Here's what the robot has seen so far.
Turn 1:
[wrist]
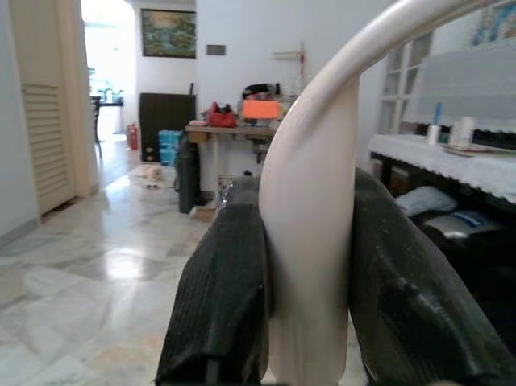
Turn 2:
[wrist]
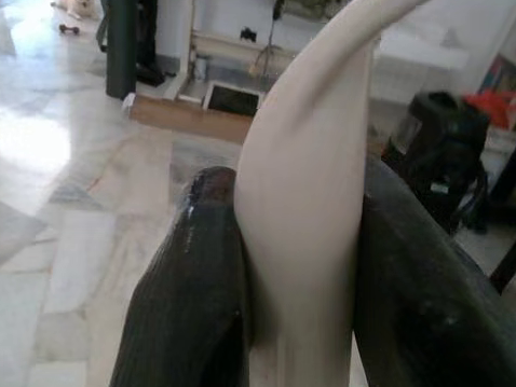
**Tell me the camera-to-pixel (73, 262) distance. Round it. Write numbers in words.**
thirty-nine inches

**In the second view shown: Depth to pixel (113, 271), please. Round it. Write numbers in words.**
forty inches

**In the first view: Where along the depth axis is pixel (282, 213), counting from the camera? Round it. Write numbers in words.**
three inches

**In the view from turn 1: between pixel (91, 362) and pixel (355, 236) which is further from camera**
pixel (91, 362)

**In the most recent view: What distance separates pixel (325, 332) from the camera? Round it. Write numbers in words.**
three inches

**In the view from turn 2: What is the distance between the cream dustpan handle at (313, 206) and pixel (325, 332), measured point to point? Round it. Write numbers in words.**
one inch

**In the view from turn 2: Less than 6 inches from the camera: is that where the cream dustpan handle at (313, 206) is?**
yes

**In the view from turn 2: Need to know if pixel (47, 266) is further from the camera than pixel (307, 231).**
yes

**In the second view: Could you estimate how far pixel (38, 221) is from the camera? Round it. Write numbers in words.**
forty-three inches

